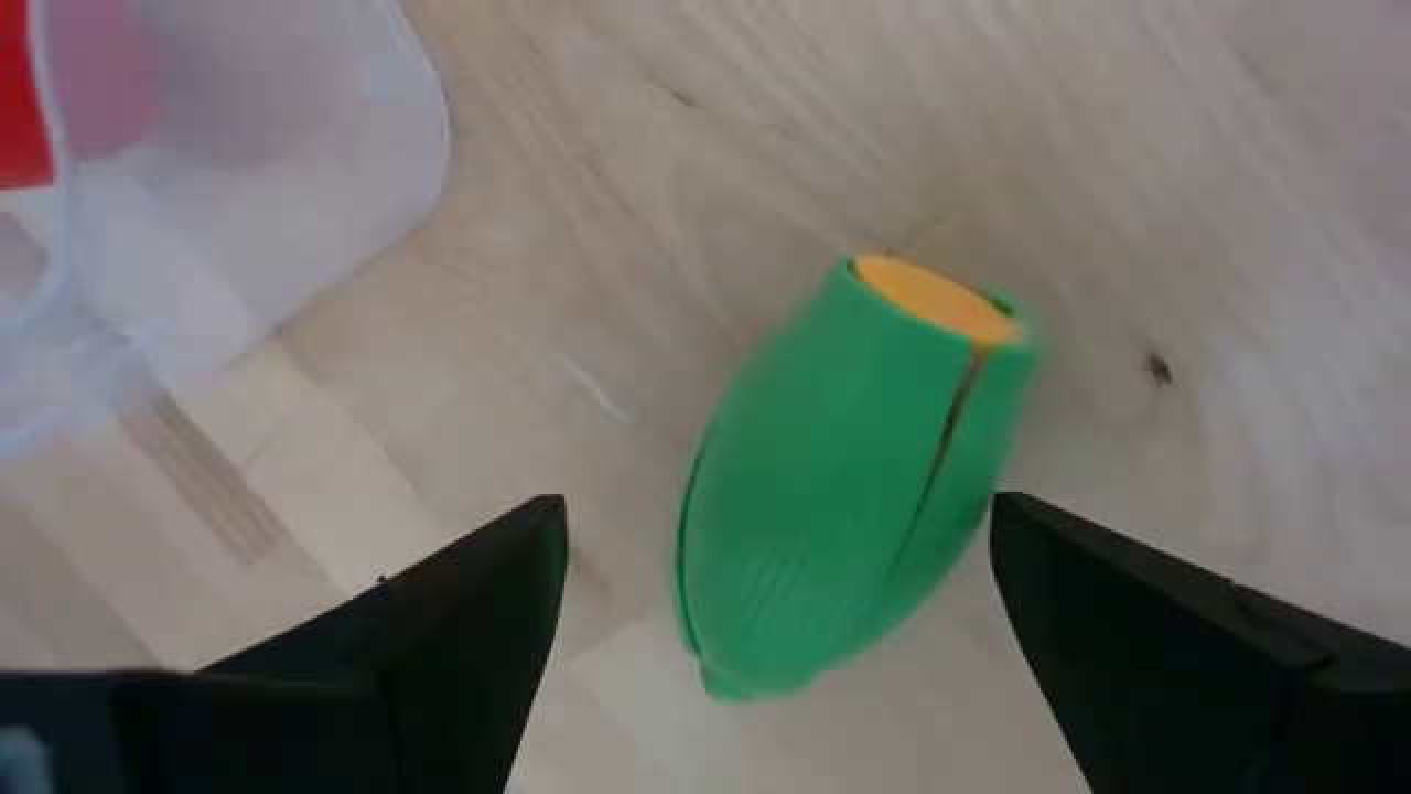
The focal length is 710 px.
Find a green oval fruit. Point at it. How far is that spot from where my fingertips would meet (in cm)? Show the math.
Where the fingertips would meet: at (779, 519), depth ~ 10.9 cm
Green oval fruit: at (849, 477), depth ~ 10.6 cm
Ahead = object depth - fingertip depth = 10.6 - 10.9 = -0.3 cm
Right of the fingertips ~ 1.0 cm
Down from the fingertips ~ -0.7 cm
Distance = sqrt(ahead**2 + right**2 + down**2) = sqrt((-0.3)**2 + 1.0**2 + (-0.7)**2) = 1.3 cm
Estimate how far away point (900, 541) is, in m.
0.108
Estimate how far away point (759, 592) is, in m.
0.117
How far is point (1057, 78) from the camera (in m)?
0.117
